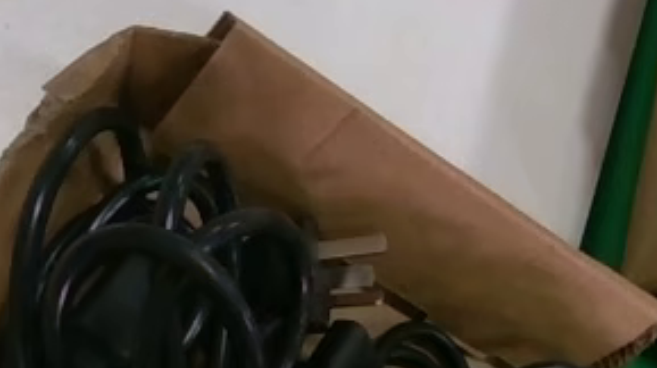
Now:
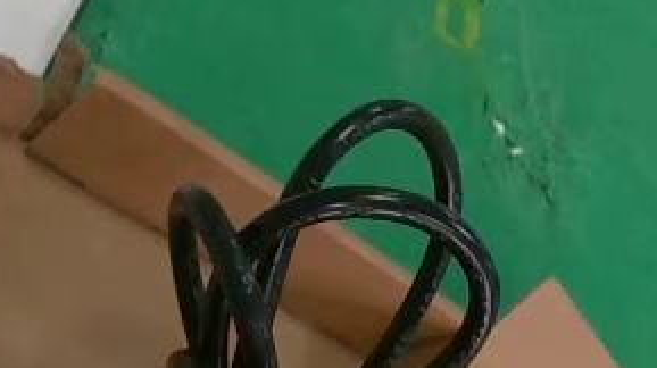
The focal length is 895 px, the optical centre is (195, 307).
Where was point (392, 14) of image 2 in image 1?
out of view
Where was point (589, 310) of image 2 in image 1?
out of view
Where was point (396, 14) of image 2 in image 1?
out of view
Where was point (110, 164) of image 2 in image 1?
out of view
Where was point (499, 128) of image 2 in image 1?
out of view
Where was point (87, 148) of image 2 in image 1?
out of view
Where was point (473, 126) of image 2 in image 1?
out of view
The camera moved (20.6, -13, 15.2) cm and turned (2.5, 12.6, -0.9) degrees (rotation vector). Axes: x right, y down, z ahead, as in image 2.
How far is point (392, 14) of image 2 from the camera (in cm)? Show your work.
In image 1: out of view, so can't triangulate
Depth ≈ 44.9 cm
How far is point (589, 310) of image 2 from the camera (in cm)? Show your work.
In image 1: out of view, so can't triangulate
Depth ≈ 48.6 cm
